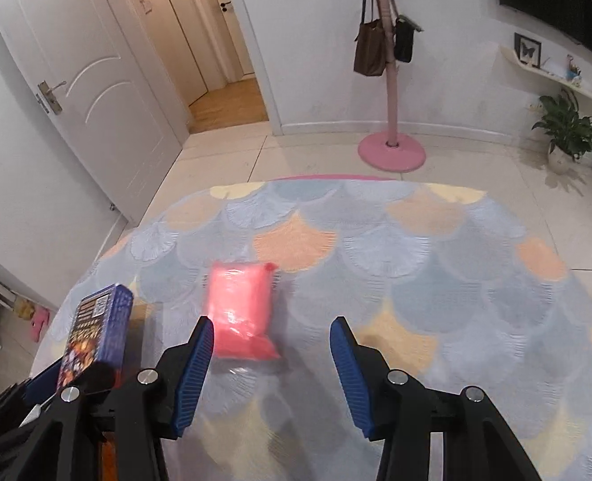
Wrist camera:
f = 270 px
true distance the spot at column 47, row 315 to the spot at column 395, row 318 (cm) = 156.3
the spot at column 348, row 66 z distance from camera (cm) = 121.6
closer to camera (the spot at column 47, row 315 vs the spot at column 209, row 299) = spot at column 209, row 299
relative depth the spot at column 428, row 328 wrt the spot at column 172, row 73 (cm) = -202.3
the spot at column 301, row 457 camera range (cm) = 11.1
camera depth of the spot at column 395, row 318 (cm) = 14.8
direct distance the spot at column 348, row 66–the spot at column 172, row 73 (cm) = 191.4
